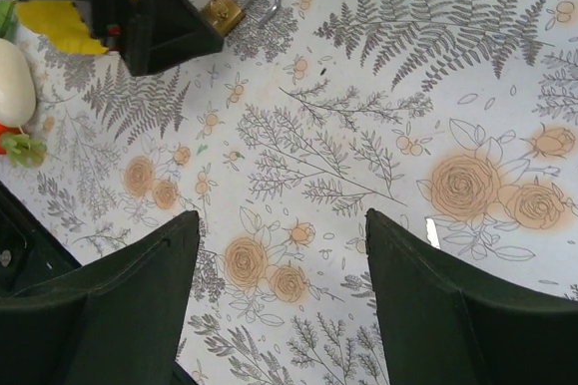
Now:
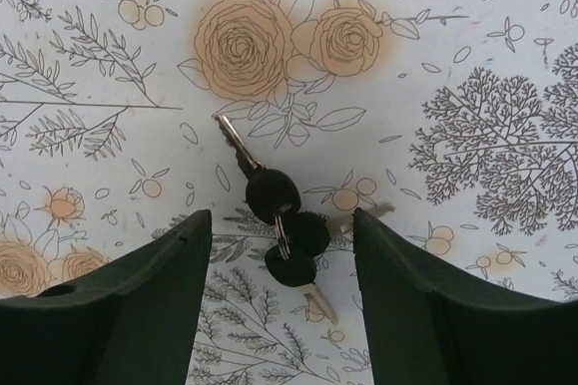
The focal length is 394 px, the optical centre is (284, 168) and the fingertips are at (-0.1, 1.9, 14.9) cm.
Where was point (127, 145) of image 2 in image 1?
[361, 213]
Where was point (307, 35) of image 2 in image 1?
[509, 193]
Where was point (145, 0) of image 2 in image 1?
[414, 140]
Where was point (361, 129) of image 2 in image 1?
[527, 266]
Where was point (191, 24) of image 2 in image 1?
[436, 161]
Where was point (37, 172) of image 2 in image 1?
[298, 207]
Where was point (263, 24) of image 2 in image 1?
[482, 177]
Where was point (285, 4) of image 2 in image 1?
[501, 170]
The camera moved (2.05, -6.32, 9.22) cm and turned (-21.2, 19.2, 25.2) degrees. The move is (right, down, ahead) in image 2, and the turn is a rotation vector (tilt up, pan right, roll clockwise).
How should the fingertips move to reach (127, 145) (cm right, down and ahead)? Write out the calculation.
Match in image 1: (361, 213)
Lens distortion: small
Without the rotation = (361, 213) rotated by (21.2, -19.2, -25.2) degrees = (210, 60)
Parallax in y = 60 - 145 = -85 px
Pixels from centre = 60 - 168 = -108 px
Depth = (focal length · move down - pixels from centre · move ahead) / parallax = (394 · (-6.32) - (-108) · 9.22) / (-85) = (-2490.08 - (-995.76)) / (-85) = -1494.32 / (-85) = 17.6 cm
Right of the camera = (x - centre x) · depth / focal length = (127 - 284) · 17.6 / 394 = -7.0 cm
Down from the camera = (y - centre y) · depth / focal length = (145 - 168) · 17.6 / 394 = -1.0 cm
From the fingertips = (right, down, depth) - fingertips = (-7.0, -1.0, 17.6) - (-0.1, 1.9, 14.9) = (-6.9, -2.9, 2.7) cm
Is that point where the fingertips would close? no
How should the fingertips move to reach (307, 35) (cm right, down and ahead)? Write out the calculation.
Match in image 1: (509, 193)
Lens distortion: small
Without the rotation = (509, 193) rotated by (21.2, -19.2, -25.2) degrees = (329, -16)
Parallax in y = -16 - 35 = -51 px
Pixels from centre = -16 - 168 = -184 px
Depth = (focal length · move down - pixels from centre · move ahead) / parallax = (394 · (-6.32) - (-184) · 9.22) / (-51) = (-2490.08 - (-1696.48)) / (-51) = -793.6 / (-51) = 15.6 cm
Right of the camera = (x - centre x) · depth / focal length = (307 - 284) · 15.6 / 394 = 0.9 cm
Down from the camera = (y - centre y) · depth / focal length = (35 - 168) · 15.6 / 394 = -5.3 cm
From the fingertips = (right, down, depth) - fingertips = (0.9, -5.3, 15.6) - (-0.1, 1.9, 14.9) = (1.0, -7.2, 0.7) cm
Is that point where the fingertips would close? no
